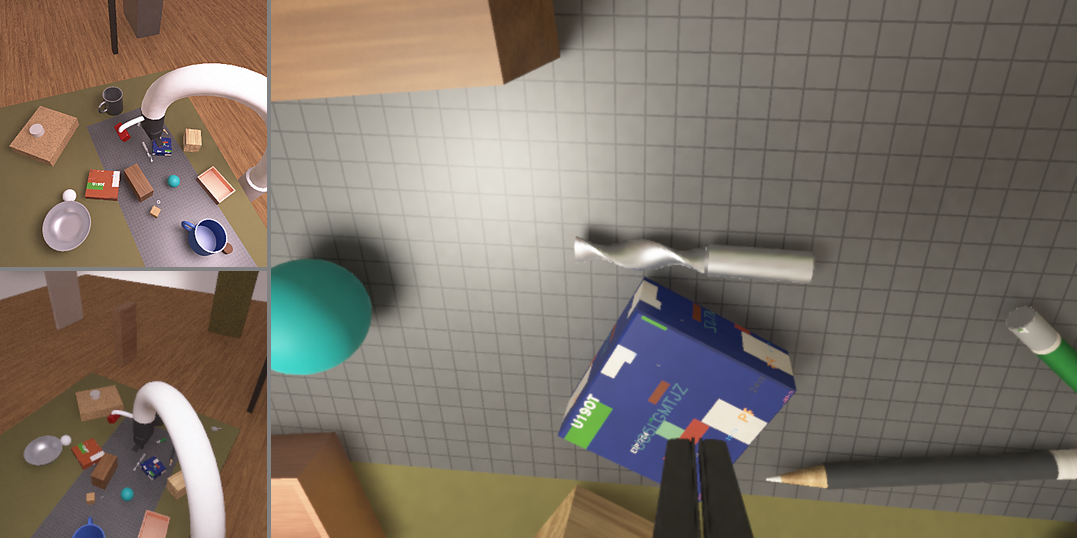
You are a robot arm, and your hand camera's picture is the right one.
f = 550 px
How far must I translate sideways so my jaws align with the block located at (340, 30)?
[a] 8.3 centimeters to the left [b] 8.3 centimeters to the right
a
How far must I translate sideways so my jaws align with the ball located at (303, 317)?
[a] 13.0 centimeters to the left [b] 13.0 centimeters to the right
a
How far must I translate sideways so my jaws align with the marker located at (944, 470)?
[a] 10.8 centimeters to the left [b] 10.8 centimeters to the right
b
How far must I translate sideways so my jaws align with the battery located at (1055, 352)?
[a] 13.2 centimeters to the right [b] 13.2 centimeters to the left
a
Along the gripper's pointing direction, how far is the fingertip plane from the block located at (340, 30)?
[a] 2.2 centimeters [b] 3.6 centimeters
b
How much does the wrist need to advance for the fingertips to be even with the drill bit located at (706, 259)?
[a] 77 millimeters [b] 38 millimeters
a
